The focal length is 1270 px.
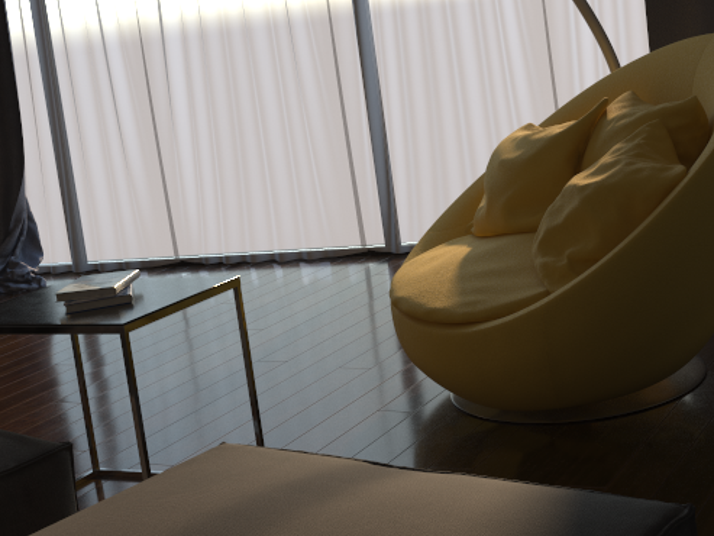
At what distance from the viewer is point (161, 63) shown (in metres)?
6.72

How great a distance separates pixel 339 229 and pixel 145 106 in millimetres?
1249

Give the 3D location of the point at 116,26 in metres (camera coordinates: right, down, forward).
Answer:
(-1.26, -1.27, 6.78)

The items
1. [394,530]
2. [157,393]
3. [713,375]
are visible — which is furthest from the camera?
[157,393]

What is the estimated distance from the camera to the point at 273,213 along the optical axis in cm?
659

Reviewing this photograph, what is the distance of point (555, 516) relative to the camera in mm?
1954

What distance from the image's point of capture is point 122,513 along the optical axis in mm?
2218

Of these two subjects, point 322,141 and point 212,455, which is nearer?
point 212,455

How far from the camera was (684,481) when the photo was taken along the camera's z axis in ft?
9.97

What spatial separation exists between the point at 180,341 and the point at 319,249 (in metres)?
1.44

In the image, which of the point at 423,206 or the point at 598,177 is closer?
the point at 598,177

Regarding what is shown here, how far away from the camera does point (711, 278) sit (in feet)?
10.8

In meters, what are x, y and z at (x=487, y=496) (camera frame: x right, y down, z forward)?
(0.21, 0.36, 2.06)

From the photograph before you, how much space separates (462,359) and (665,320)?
55 cm

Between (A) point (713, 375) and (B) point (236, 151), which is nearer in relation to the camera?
(A) point (713, 375)

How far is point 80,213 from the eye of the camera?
23.4 ft

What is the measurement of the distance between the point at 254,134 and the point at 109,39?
935 mm

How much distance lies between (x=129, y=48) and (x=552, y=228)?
3839 millimetres

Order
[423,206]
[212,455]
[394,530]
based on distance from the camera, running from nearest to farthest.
[394,530] < [212,455] < [423,206]

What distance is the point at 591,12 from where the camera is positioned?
4.62 metres

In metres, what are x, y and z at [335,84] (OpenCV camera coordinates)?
(-0.11, -0.90, 6.29)

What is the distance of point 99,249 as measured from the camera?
23.2 feet

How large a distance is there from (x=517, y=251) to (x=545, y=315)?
1.88ft
